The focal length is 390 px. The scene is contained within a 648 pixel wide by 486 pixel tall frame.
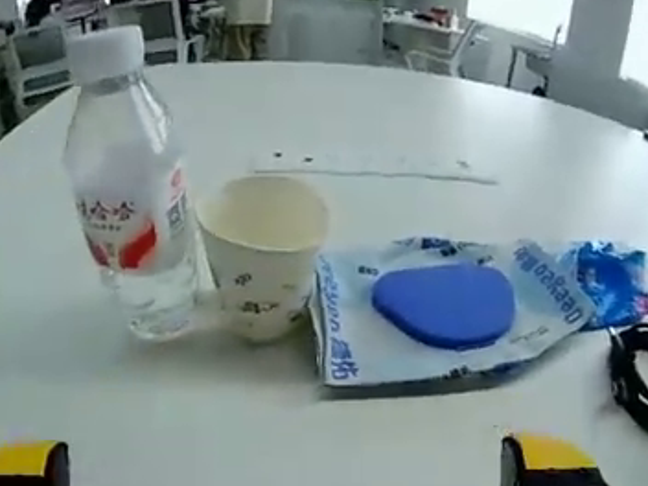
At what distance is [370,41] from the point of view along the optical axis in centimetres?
143.2

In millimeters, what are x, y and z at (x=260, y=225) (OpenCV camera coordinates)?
(-35, -10, 211)

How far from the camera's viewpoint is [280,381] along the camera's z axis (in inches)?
8.21

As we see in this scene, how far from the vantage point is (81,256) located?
27.3 cm

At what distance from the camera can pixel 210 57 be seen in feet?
8.642

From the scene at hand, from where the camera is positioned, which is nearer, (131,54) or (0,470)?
(0,470)

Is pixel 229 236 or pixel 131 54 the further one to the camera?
pixel 229 236

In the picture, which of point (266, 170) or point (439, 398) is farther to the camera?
point (266, 170)

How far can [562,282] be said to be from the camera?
0.858ft

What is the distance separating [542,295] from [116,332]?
308mm

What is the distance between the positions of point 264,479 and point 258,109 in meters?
0.522

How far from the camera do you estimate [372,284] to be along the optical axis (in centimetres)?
26.2

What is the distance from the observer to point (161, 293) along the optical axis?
194mm

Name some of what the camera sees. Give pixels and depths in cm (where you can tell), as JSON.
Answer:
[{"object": "round table", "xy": [291, 462], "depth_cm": 17.0}, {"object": "crinkled blue-and-clear plastic packet", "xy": [549, 293]}, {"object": "clear ribbed plastic water bottle", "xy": [127, 186]}, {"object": "cream paper cup", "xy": [262, 253], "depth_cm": 17.4}]

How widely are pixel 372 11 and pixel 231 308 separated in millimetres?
1552

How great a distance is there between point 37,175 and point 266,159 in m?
0.289

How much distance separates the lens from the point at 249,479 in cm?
16.1

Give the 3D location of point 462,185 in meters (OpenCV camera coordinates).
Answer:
(0.161, -0.068, 0.427)
